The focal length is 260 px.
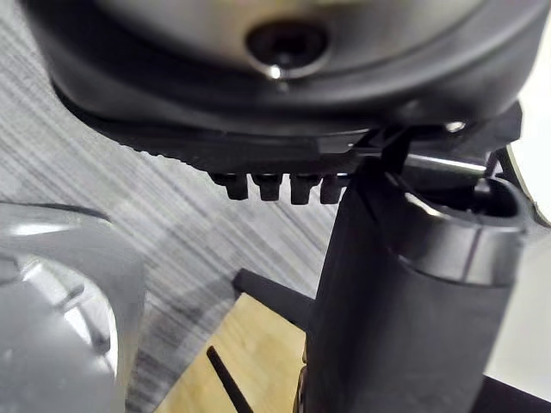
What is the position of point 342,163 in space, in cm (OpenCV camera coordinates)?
(1.5, -1.5, 6.6)

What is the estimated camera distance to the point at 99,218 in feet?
1.683

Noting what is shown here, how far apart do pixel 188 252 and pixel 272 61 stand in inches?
24.16

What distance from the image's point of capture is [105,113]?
1.94 inches

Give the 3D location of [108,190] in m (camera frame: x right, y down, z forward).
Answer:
(-0.358, -0.063, 0.520)

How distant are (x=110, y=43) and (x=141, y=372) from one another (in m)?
0.700

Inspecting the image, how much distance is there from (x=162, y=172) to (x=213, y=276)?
10.64 inches

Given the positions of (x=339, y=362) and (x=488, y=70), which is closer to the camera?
(x=488, y=70)

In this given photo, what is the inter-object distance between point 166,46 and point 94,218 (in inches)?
23.22

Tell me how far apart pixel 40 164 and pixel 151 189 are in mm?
186

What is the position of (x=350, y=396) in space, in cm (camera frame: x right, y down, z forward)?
(1.6, 4.4, 6.4)

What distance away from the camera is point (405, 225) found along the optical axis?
4.7cm

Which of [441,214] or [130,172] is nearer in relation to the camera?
[441,214]

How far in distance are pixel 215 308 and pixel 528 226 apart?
0.672 metres

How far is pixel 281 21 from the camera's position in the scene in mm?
36

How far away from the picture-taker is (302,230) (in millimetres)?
754

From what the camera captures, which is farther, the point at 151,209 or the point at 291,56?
the point at 151,209

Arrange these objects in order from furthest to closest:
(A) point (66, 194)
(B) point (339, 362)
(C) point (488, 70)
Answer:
(A) point (66, 194) → (B) point (339, 362) → (C) point (488, 70)

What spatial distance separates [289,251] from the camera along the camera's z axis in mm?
734

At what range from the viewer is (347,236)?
6.4cm

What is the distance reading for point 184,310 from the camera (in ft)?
1.984

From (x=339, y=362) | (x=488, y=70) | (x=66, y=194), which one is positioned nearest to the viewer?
(x=488, y=70)

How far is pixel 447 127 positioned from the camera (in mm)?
51
